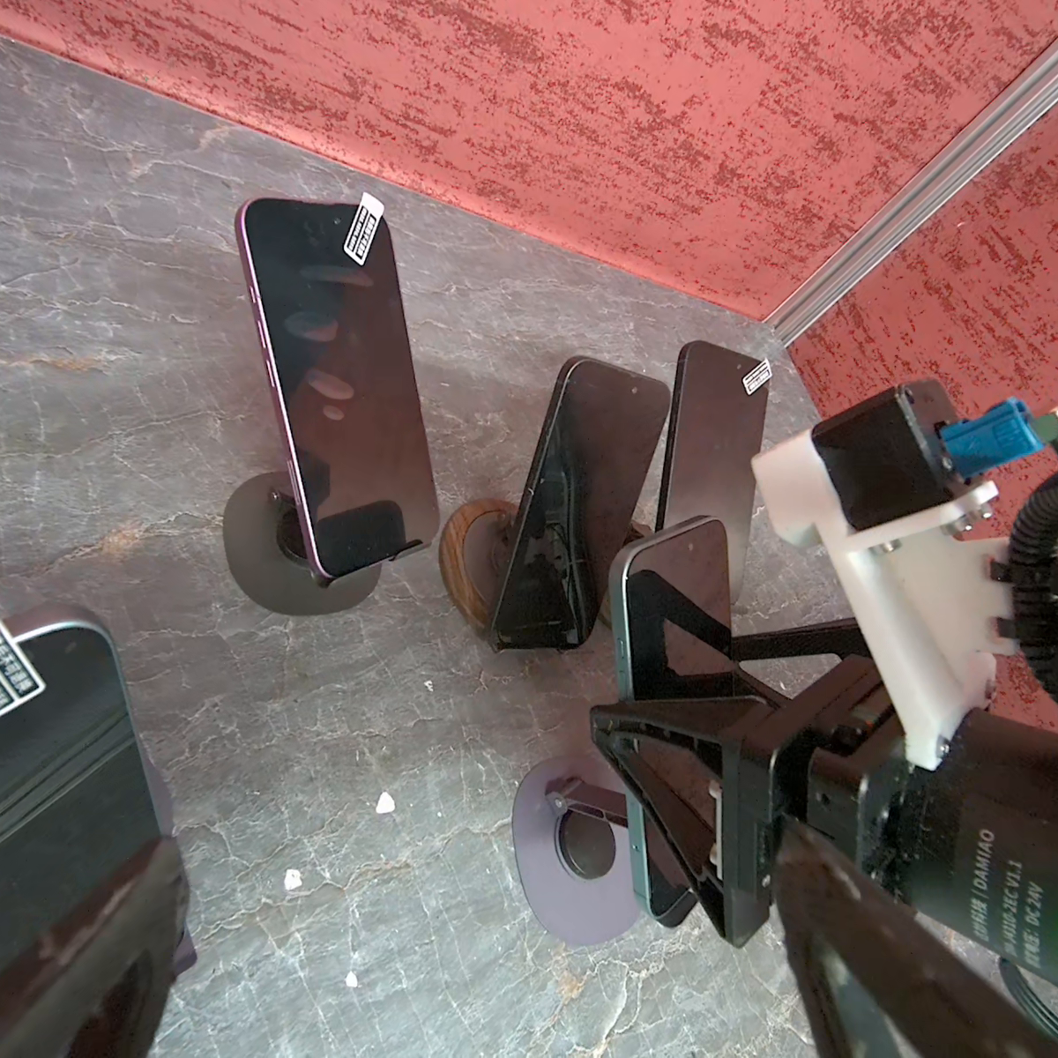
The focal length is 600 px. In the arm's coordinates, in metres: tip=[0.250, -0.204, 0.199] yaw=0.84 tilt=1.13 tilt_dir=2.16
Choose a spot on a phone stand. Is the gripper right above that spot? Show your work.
Phone stand: pixel (272, 575)
Spot straight below the gripper: (249, 930)
Error right in the image ~ -0.018 m (as if seen from straight overhead; perspective puts the point's pixel right of the landing spot)
Error up in the image ~ 0.143 m
Image right, in the arm's axes = (cos(yaw), sin(yaw)) = (cos(0.84), sin(0.84)) = (0.667, 0.745)
Image up, in the arm's axes = (-sin(yaw), cos(yaw)) = (-0.745, 0.667)
Move = error right * image right + error up * image up = -0.018 * (0.667, 0.745) + 0.143 * (-0.745, 0.667) = (-0.119, 0.082) m
New position = tip + move = (0.250, -0.204) + (-0.119, 0.082) = (0.131, -0.122) m
Distance to move = sqrt((-0.119)**2 + 0.082**2) = 0.145 m
Lined up (within 0.02 m)? 0.145 >= 0.02, so no
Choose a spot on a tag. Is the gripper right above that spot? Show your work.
Tag: pixel (367, 218)
Spot straight below the gripper: (249, 930)
Error right in the image ~ -0.023 m (as if seen from straight overhead; perspective puts the point's pixel right of the landing spot)
Error up in the image ~ 0.241 m
Image right, in the arm's axes = (cos(yaw), sin(yaw)) = (cos(0.84), sin(0.84)) = (0.667, 0.745)
Image up, in the arm's axes = (-sin(yaw), cos(yaw)) = (-0.745, 0.667)
Move = error right * image right + error up * image up = -0.023 * (0.667, 0.745) + 0.241 * (-0.745, 0.667) = (-0.195, 0.144) m
New position = tip + move = (0.250, -0.204) + (-0.195, 0.144) = (0.055, -0.060) m
Distance to move = sqrt((-0.195)**2 + 0.144**2) = 0.242 m
Lined up (within 0.02 m)? 0.242 >= 0.02, so no
